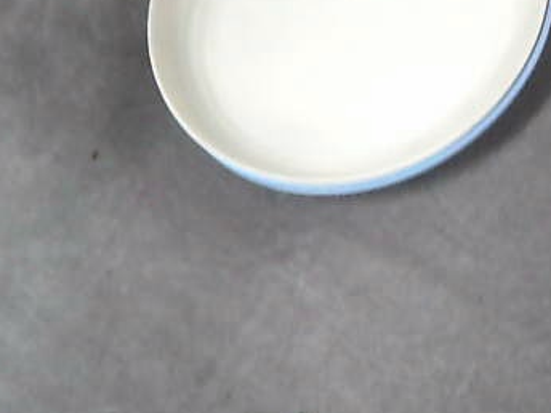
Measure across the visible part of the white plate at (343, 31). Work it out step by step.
Actual size ≈ 20.2 cm
Edge pixels: (149, 40), (543, 40)
Size in the image = 543 - 149 = 394 px
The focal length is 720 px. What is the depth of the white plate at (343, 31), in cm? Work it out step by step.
Distance = focal length * actual size / size in the image = 720 * 20.2 / 394 = 36.9 cm
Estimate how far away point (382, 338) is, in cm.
33.6
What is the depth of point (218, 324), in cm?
36.5
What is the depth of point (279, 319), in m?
0.356
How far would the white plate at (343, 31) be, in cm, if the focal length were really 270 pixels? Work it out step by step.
Distance = focal length * actual size / size in the image = 270 * 20.2 / 394 = 13.8 cm
